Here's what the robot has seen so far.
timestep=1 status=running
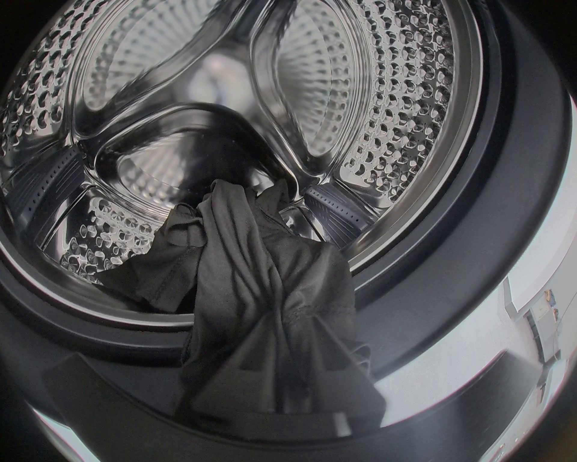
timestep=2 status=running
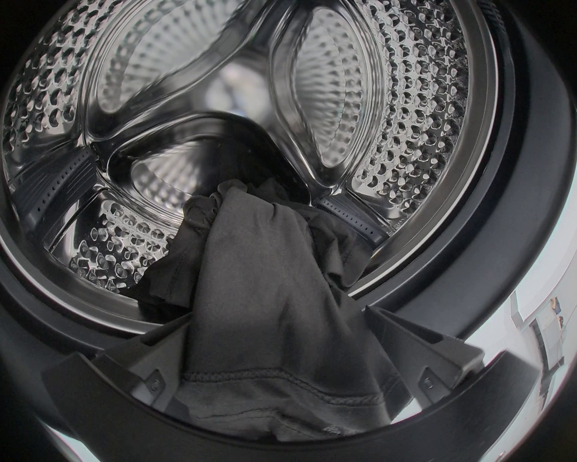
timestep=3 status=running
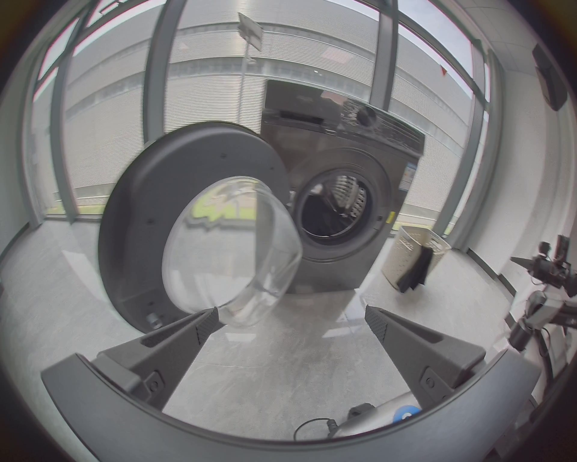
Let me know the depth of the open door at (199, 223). about 20.0 centimeters
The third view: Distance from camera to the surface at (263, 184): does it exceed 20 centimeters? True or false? true
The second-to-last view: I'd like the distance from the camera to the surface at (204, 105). about 15.1 centimeters
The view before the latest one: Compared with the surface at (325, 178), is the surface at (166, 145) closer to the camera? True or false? true
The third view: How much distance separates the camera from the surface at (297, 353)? about 52.2 centimeters
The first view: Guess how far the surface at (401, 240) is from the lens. about 10.1 centimeters
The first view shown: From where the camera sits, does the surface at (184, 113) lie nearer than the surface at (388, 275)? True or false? false
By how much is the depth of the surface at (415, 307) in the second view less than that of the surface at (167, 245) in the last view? 8.2 centimeters
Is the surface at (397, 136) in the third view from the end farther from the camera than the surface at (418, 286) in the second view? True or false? true
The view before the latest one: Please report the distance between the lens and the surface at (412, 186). about 20.1 centimeters
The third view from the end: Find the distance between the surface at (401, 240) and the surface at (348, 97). about 27.2 centimeters
